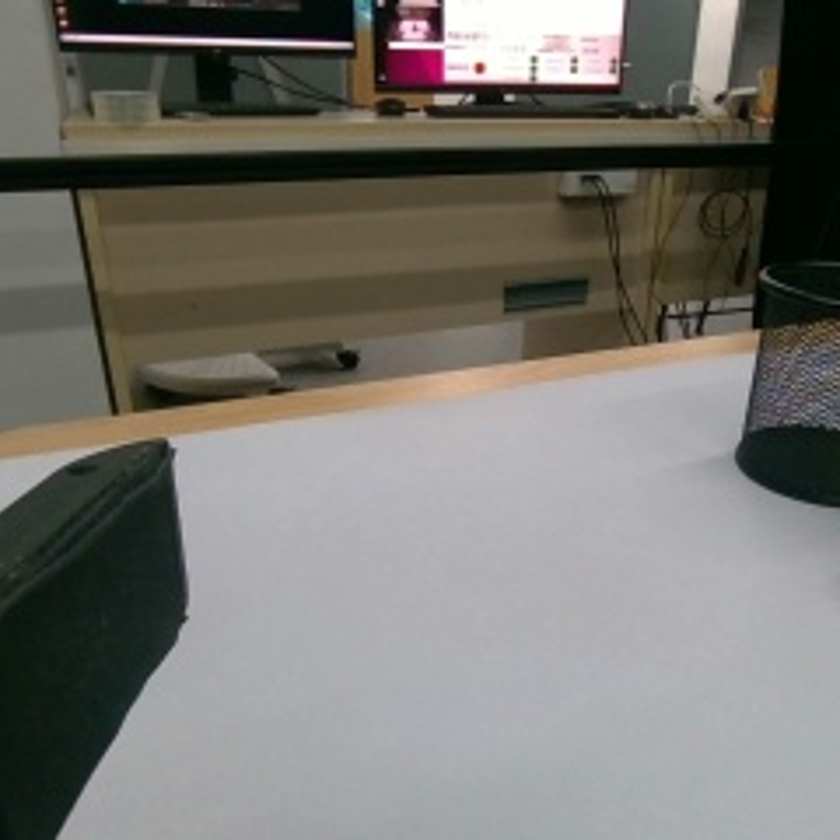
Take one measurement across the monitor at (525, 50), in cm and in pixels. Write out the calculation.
Actual span ≈ 59.5 cm
Opposite edges: (376, 50), (621, 50)
Apparent span = 621 − 376 = 245 px
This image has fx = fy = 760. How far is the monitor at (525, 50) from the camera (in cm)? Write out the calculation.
Distance = focal length × actual span / apparent span = 760 × 59.5 / 245 = 184.6 cm
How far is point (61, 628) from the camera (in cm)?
6.7
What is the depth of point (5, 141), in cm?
116.7
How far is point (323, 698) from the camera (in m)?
0.24
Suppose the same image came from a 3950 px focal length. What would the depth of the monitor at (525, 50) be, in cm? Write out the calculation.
Distance = focal length × actual span / apparent span = 3950 × 59.5 / 245 = 959.3 cm
